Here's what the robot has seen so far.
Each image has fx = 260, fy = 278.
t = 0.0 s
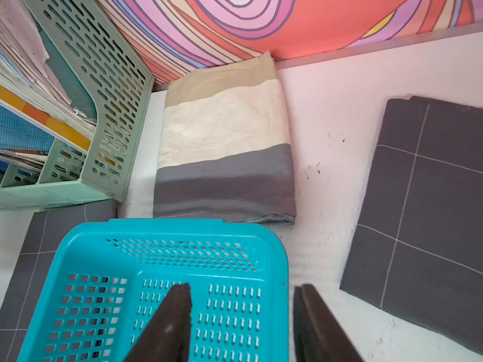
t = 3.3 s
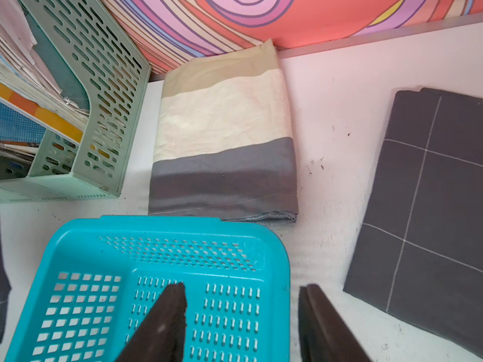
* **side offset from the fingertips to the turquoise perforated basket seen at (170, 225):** Left 7.8 cm.
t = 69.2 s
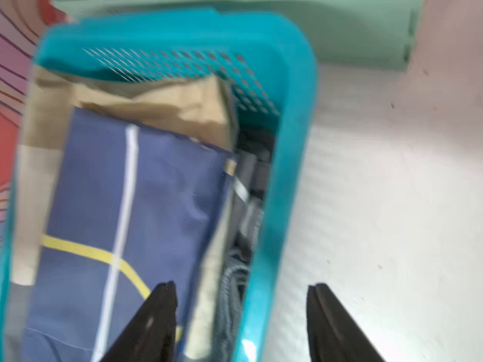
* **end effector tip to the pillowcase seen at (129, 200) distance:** 14.4 cm.
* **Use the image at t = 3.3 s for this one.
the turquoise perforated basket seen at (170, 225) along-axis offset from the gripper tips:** 13.2 cm.
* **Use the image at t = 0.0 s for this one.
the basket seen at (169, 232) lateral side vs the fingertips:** Left.
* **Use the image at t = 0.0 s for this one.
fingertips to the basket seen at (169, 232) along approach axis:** 14.2 cm.
